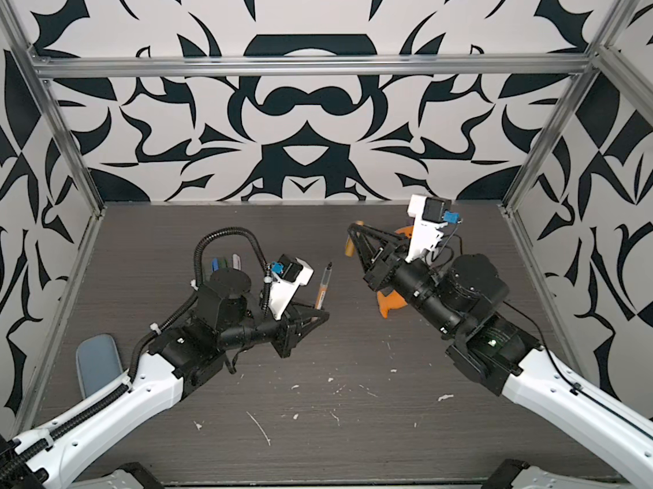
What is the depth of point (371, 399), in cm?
89.0
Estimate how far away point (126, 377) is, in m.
0.51
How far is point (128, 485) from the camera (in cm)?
62.6
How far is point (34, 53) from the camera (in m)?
0.95
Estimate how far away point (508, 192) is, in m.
1.27
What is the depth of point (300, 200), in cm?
128.5
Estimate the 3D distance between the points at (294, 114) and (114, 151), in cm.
48.8
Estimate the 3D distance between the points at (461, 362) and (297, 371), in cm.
44.7
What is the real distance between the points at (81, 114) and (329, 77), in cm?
61.0
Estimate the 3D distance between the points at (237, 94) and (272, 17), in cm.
19.6
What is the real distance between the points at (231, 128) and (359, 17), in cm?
40.1
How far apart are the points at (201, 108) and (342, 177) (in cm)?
42.5
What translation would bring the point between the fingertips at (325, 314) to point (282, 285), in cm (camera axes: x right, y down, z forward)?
-7.1, -5.5, -8.7
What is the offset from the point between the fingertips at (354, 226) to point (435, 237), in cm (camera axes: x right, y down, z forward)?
9.7, 2.0, -7.9
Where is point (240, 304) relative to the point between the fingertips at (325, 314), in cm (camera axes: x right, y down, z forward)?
-12.6, -3.3, -13.8
